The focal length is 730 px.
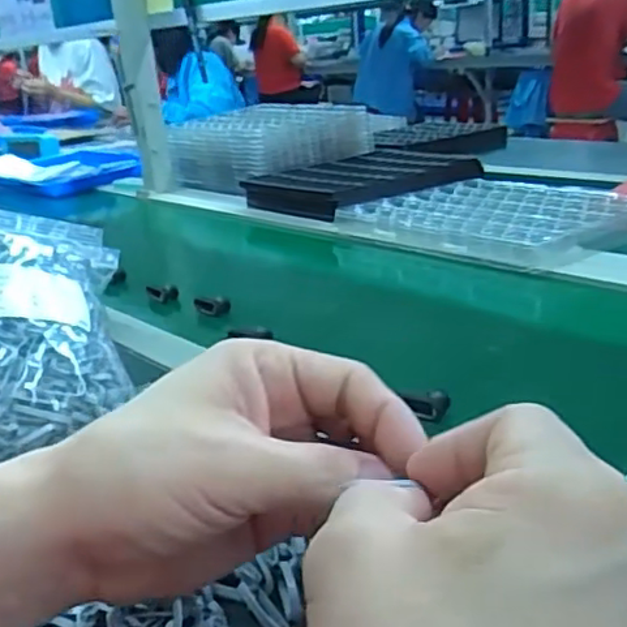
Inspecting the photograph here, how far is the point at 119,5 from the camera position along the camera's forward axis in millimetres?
1119

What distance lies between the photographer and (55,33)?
1.395 metres

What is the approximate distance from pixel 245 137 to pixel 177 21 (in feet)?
0.619

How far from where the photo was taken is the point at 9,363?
0.394 meters

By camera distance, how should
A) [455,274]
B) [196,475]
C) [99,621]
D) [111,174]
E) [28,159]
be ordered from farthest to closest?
[28,159]
[111,174]
[455,274]
[99,621]
[196,475]

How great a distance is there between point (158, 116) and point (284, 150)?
21.6 centimetres

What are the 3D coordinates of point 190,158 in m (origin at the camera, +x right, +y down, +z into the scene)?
(-0.203, -0.257, 1.224)

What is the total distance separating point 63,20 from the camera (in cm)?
135.5

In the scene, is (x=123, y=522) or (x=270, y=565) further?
(x=270, y=565)

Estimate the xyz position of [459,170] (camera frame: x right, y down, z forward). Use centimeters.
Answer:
(20.5, -20.1, 103.1)

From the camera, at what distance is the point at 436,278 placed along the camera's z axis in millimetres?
768

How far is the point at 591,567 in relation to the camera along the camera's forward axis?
0.489ft

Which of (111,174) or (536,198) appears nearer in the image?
(536,198)

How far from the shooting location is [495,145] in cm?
134.8

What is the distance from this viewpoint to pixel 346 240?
0.873 metres

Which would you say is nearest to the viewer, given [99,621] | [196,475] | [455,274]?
[196,475]

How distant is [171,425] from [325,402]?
0.192ft

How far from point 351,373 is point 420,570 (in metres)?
0.114

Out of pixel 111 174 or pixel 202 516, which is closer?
pixel 202 516

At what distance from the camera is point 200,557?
249mm

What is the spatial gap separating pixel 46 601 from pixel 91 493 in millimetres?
48

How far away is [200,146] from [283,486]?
1.041m

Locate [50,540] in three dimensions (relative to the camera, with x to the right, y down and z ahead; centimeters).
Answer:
(-8.4, 7.2, 23.3)
